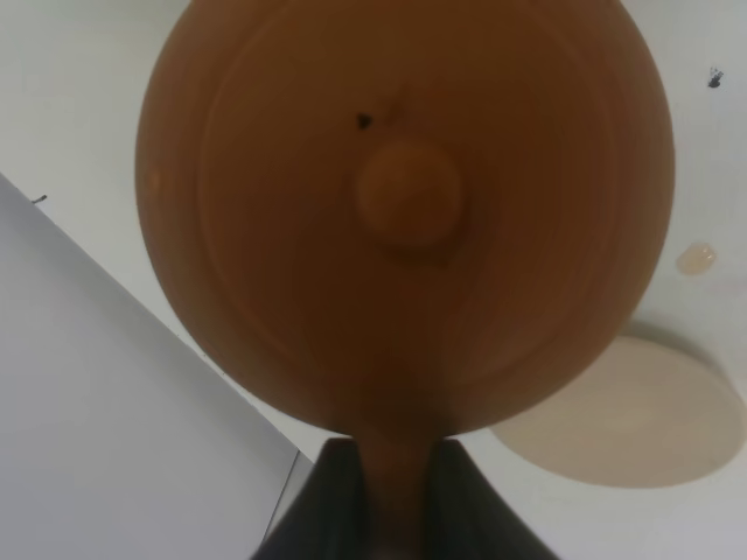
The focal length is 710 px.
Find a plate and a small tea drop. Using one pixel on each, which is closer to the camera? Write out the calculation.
Plate: pixel (636, 414), depth ≈ 27.0 cm
Small tea drop: pixel (699, 256), depth ≈ 22.2 cm
Compare the depths: 22.2 < 27.0
Closer: small tea drop
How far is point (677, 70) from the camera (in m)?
0.190
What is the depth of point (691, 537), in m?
0.340
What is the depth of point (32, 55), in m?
0.239
